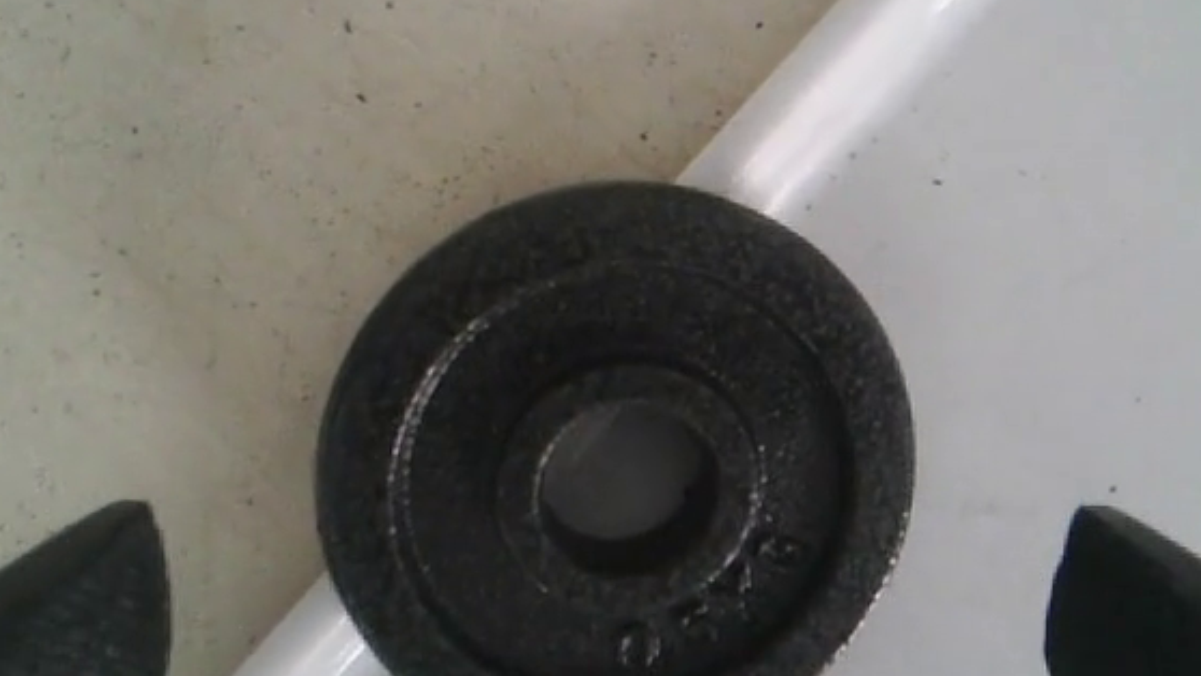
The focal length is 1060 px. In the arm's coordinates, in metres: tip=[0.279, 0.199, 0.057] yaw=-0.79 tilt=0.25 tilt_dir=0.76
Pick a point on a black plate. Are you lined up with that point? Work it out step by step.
Black plate: pixel (616, 472)
Where the gripper would land: (611, 457)
Error right in the picture ≈ 0.001 m
Error up in the picture ≈ -0.004 m
Picture right, in the arm's axes = (cos(yaw), sin(yaw)) = (cos(-0.79), sin(-0.79)) = (0.704, -0.710)
Picture up, in the arm's axes = (-sin(yaw), cos(yaw)) = (0.710, 0.704)
Move = error right × picture right + error up × picture up = 0.001 × (0.704, -0.710) + (-0.004) × (0.710, 0.704) = (-0.002, -0.004) m
New position = tip + move = (0.279, 0.199) + (-0.002, -0.004) = (0.277, 0.195) m
Distance to move = √((-0.002)² + (-0.004)²) = 0.004 m
Lined up (within 0.02 m)? 0.004 < 0.02, so yes
